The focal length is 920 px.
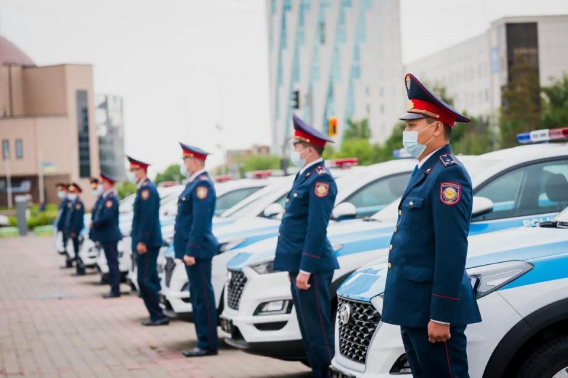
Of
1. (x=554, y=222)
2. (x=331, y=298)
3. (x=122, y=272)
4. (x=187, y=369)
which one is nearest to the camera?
(x=554, y=222)

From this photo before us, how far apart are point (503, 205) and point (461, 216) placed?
2686 millimetres

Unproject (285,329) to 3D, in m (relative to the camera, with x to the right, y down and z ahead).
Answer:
(0.01, 1.13, 7.43)

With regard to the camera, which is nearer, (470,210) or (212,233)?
(470,210)

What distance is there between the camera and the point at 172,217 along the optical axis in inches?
574

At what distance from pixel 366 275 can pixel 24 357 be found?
5.59 metres

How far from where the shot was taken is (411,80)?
4566mm

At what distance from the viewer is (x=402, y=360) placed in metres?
4.74

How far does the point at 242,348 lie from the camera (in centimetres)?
760

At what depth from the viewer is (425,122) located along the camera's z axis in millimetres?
4426

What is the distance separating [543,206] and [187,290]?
4307 millimetres

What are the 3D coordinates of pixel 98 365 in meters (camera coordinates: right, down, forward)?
(-1.81, 1.72, 8.98)

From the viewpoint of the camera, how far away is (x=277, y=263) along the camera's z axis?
22.6 ft

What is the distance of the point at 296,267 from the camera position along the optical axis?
683 centimetres

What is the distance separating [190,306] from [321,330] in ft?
10.7

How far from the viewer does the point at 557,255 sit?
15.0ft

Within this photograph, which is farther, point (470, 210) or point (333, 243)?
point (333, 243)

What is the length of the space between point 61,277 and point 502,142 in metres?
40.6

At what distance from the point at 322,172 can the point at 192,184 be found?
8.24 feet

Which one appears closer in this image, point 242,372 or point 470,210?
point 470,210

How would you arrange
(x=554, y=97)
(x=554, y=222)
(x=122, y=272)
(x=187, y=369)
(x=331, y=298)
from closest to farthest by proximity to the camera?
(x=554, y=222)
(x=331, y=298)
(x=187, y=369)
(x=122, y=272)
(x=554, y=97)

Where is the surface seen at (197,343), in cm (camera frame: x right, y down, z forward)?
(-89, 159, 945)

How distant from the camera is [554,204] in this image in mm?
6844
